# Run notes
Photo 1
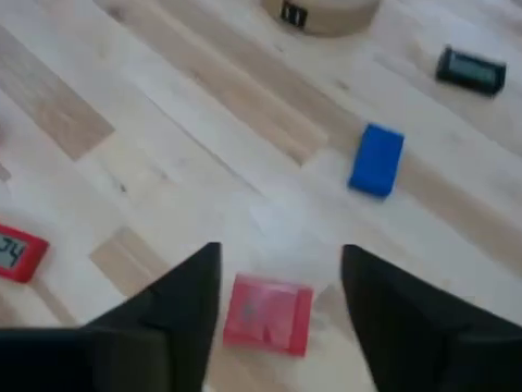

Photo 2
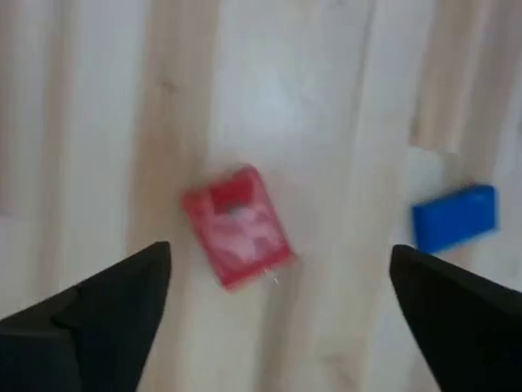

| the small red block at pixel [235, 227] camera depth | 190 mm. |
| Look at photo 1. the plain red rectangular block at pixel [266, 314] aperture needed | 55 mm. |
